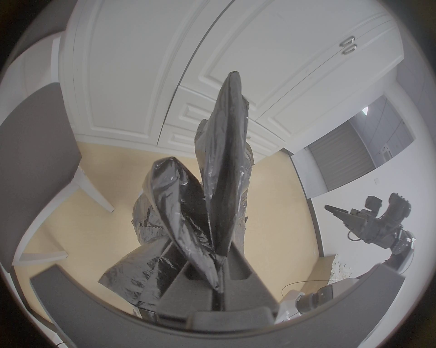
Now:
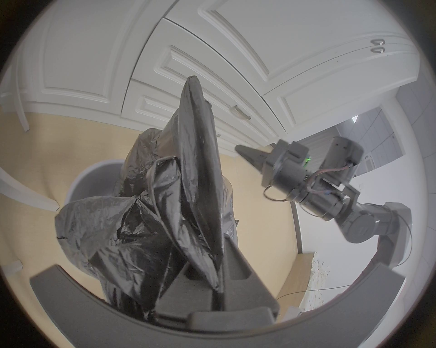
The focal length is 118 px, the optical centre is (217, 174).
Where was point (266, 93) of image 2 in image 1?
[258, 117]
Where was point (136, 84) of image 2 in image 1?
[168, 126]
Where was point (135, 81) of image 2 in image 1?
[167, 124]
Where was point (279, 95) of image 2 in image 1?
[269, 117]
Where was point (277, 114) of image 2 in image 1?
[272, 130]
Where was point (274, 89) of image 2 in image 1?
[263, 114]
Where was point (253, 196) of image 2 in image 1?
[267, 200]
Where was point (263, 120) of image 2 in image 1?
[261, 137]
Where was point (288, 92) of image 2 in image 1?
[276, 113]
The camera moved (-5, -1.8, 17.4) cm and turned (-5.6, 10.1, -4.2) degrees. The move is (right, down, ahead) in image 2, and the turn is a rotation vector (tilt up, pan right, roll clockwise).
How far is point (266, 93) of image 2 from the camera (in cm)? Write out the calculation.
Match in image 1: (258, 117)
Lens distortion: too large to triangulate
Depth by eye ~ 36.5 cm
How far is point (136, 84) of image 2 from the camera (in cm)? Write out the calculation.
Match in image 1: (168, 126)
Lens distortion: too large to triangulate
Depth by eye ~ 25.1 cm
